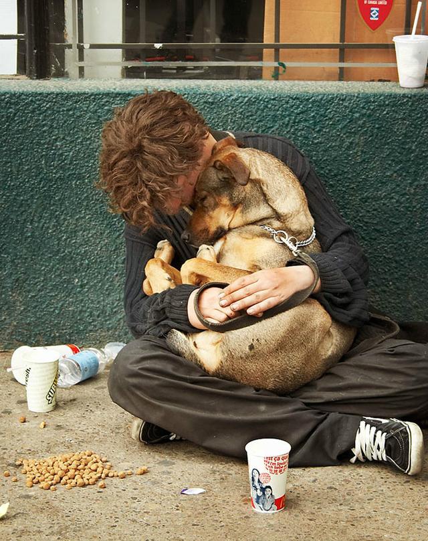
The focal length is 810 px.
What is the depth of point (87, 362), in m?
4.277
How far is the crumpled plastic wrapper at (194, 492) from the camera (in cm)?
310.5
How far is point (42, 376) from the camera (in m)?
3.840
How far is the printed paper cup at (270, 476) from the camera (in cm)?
289.3
